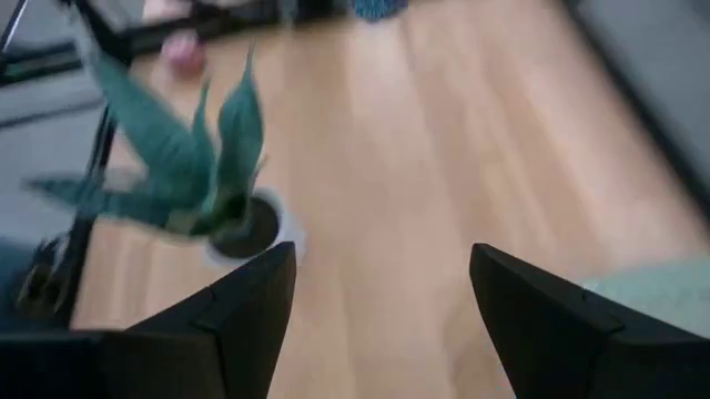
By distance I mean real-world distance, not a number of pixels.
**Question:** Determine the distance from the point at (x=113, y=241) to the point at (x=183, y=59). Use a full sentence.
**Answer:** As the crow flies, the point at (x=113, y=241) to the point at (x=183, y=59) is 298 mm.

**Question:** The point at (x=183, y=59) is how far from the camera? Use a full sentence.
**Answer:** The z-distance from the camera to the point at (x=183, y=59) is 570 mm.

**Question:** Between the point at (x=389, y=229) and the point at (x=274, y=67), which is at greater depth? Use a full sentence.
**Answer:** Given the point at (x=389, y=229) and the point at (x=274, y=67), the farther one from the lens is the point at (x=274, y=67).

